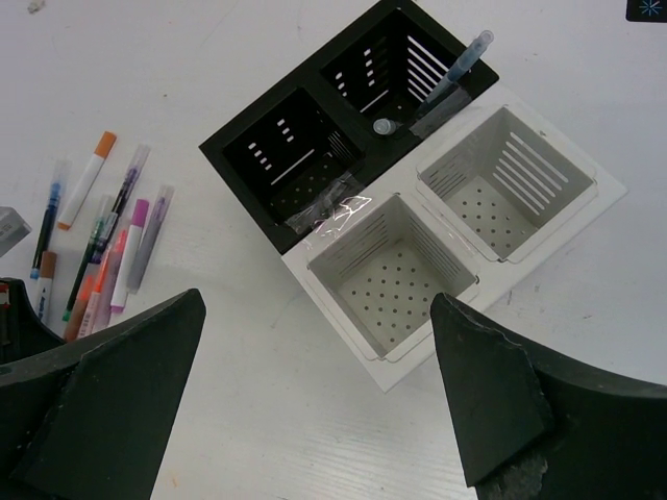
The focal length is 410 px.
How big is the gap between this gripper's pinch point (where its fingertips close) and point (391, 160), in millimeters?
149

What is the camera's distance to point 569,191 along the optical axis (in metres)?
0.27

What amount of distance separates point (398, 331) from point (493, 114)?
0.597 feet

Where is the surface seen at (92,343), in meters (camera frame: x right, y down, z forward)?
(-0.056, 0.020, 0.094)

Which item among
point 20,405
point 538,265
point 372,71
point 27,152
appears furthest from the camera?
point 27,152

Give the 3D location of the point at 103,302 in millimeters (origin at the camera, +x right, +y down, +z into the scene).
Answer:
(-240, 49, 422)

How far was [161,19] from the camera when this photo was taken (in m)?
0.51

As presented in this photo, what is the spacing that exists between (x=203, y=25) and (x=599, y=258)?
501 millimetres

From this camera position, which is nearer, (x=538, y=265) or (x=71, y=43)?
(x=538, y=265)

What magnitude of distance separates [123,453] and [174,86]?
474 mm

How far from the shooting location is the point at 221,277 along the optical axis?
41.1 cm

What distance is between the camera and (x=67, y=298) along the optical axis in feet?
1.43

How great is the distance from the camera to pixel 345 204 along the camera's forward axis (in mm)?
266

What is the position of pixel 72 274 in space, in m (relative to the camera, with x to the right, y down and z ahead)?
(-0.286, 0.020, 0.443)

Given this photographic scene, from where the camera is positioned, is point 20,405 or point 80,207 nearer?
point 20,405

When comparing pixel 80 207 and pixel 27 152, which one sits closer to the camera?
pixel 80 207

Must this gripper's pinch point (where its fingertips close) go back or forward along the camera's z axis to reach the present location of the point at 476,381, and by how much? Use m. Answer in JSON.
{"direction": "back", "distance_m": 0.044}

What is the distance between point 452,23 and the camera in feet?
1.41

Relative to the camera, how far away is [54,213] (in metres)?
0.46

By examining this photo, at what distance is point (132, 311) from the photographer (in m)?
0.42

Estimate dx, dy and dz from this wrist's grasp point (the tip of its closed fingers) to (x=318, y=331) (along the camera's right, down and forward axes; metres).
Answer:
(-0.008, 0.054, 0.232)

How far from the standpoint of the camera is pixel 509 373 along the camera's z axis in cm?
8.7

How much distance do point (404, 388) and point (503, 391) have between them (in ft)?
0.92

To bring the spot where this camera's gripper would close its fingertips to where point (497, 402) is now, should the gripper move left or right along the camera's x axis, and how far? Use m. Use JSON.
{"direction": "right", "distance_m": 0.044}

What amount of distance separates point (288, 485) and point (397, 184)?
0.28m

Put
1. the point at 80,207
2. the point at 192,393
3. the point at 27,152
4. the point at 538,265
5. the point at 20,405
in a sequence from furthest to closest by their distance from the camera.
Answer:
the point at 27,152 → the point at 80,207 → the point at 192,393 → the point at 538,265 → the point at 20,405

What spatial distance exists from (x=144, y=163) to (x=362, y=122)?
0.29 m
